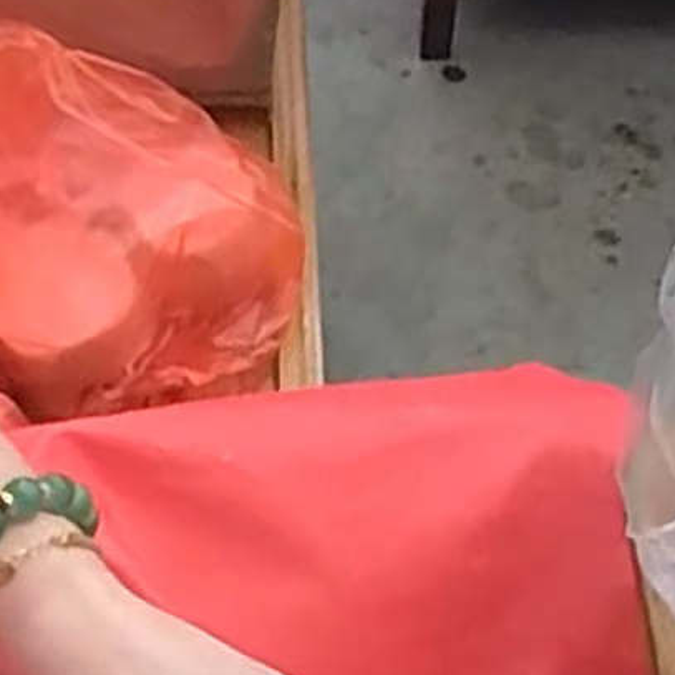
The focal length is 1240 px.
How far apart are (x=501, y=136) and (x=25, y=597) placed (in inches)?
43.59

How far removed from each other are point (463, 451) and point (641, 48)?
0.988 m

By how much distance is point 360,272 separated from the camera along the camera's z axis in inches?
48.41

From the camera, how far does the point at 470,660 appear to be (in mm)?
527

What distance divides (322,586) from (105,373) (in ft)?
0.624

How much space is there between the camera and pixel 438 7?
4.566 ft

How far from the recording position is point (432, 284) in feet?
4.044

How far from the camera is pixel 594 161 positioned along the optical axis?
1323 mm

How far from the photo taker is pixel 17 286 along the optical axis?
0.629m

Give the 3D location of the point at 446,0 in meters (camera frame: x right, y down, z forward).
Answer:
(0.126, -0.386, 1.390)

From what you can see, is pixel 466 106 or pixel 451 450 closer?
pixel 451 450

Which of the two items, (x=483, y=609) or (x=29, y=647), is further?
(x=483, y=609)

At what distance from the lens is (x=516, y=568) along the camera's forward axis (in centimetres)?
54.1

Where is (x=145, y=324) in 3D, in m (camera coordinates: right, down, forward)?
(-0.100, -0.008, 0.653)

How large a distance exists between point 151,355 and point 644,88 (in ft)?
2.989

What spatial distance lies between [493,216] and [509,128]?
0.131 metres

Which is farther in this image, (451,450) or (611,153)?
(611,153)

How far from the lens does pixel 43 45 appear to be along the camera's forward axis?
0.595m

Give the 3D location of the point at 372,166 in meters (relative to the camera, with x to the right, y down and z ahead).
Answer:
(0.037, -0.183, 1.316)

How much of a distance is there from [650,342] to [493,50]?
1.066m

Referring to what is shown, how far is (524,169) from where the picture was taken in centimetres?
132.0

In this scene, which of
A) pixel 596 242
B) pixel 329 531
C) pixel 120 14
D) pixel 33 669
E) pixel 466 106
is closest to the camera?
pixel 33 669

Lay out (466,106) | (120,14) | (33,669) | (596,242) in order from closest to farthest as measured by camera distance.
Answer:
1. (33,669)
2. (120,14)
3. (596,242)
4. (466,106)
